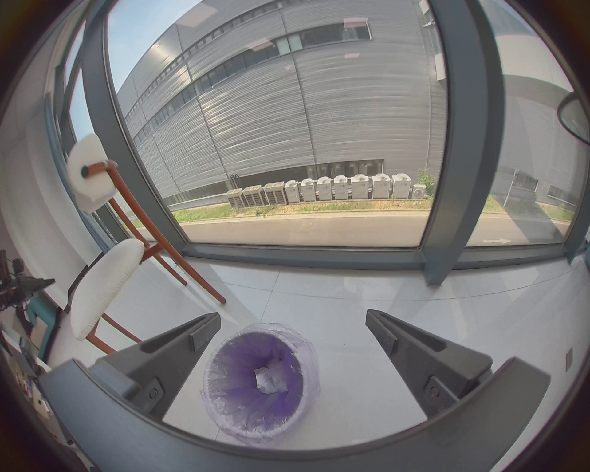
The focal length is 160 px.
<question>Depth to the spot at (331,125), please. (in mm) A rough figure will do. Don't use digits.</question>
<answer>Three hundred ninety millimetres.</answer>
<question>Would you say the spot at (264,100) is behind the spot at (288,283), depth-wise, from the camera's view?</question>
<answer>No.</answer>
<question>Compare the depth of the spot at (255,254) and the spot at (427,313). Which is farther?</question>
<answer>The spot at (255,254).</answer>
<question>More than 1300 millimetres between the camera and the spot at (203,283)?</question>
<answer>No.</answer>
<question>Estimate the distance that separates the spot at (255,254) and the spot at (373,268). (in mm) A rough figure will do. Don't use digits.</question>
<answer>Five hundred forty-three millimetres.</answer>
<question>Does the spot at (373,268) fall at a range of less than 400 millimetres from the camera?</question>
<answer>No.</answer>
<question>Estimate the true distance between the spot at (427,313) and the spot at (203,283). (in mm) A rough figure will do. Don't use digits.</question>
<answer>Eight hundred nineteen millimetres.</answer>
